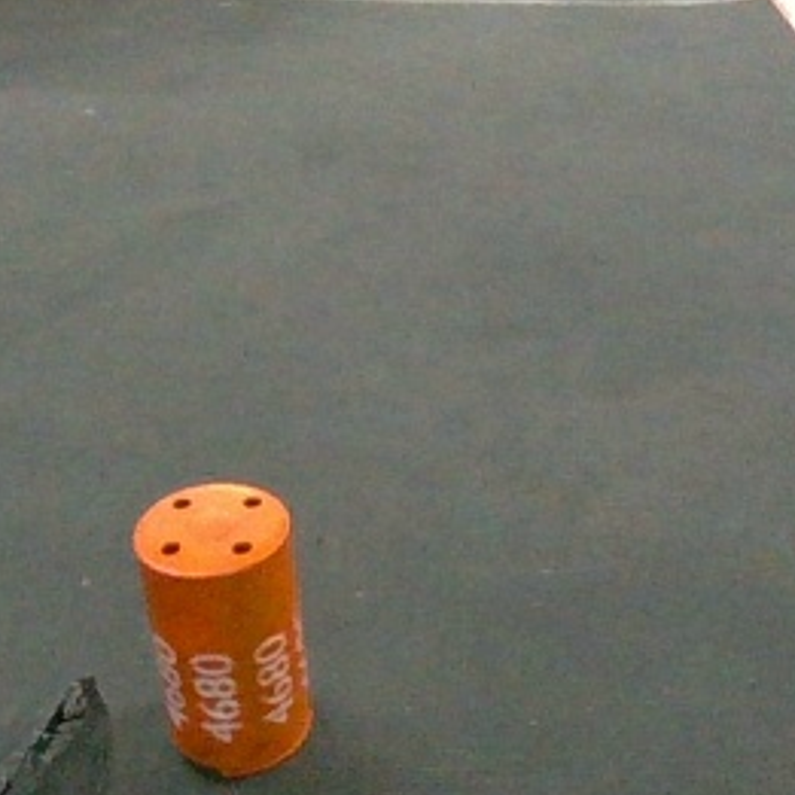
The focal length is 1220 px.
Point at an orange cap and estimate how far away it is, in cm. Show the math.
Location: (223, 628)
Opposite edges: (202, 487), (261, 773)
Size in pixels = sqrt((261 - 202)^2 + (773 - 487)^2) = 292 px
Real size ≈ 9.0 cm
Depth = focal length * real size / size in pixels = 1220 * 9.0 / 292 = 37.6 cm
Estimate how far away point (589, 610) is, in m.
0.442
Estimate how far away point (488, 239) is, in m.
0.778
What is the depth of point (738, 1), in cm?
144.7
